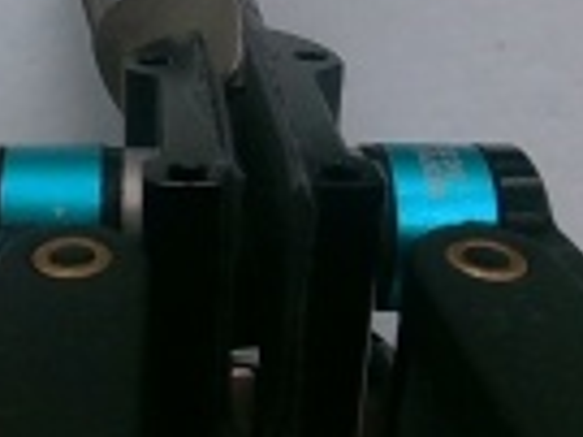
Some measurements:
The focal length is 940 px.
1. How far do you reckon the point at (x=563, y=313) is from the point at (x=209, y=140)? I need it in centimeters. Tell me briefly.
The 3D distance between the point at (x=563, y=313) and the point at (x=209, y=140) comes to 3 centimeters.
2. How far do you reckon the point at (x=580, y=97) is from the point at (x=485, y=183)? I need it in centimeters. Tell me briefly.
The 3D distance between the point at (x=580, y=97) and the point at (x=485, y=183) comes to 6 centimeters.
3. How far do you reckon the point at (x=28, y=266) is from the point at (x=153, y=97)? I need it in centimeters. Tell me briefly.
The 3D distance between the point at (x=28, y=266) and the point at (x=153, y=97) comes to 3 centimeters.
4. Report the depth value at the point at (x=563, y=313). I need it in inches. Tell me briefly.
In camera coordinates, the point at (x=563, y=313) has a depth of 3 inches.
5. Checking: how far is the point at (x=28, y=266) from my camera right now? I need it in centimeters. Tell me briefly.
Relative to the camera, the point at (x=28, y=266) sits at a depth of 7 centimeters.
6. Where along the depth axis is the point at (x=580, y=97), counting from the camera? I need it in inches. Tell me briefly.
The range from the camera to the point at (x=580, y=97) is 5 inches.
